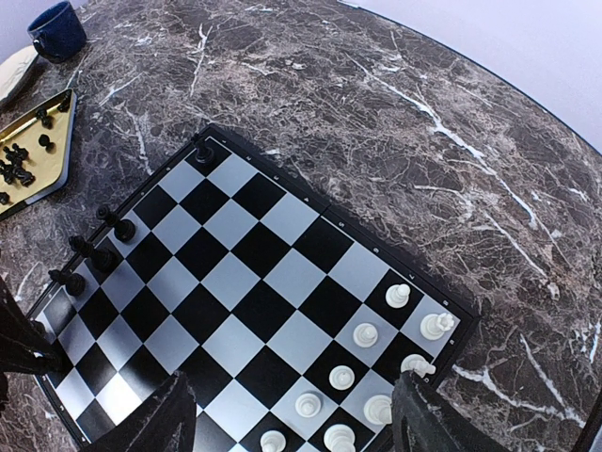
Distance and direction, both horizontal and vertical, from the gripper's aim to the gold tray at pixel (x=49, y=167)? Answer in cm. 29.5 cm to the left / 1.9 cm up.
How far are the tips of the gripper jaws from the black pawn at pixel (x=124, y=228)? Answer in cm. Around 20.5 cm.
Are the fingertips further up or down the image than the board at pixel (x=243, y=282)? Down.
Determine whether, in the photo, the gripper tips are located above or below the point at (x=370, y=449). Above.
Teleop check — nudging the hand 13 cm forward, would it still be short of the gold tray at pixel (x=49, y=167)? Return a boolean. True
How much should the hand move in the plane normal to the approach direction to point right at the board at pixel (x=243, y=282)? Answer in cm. 3.5 cm to the left / 4.3 cm down.
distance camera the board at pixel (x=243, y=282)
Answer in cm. Around 22.1 cm.
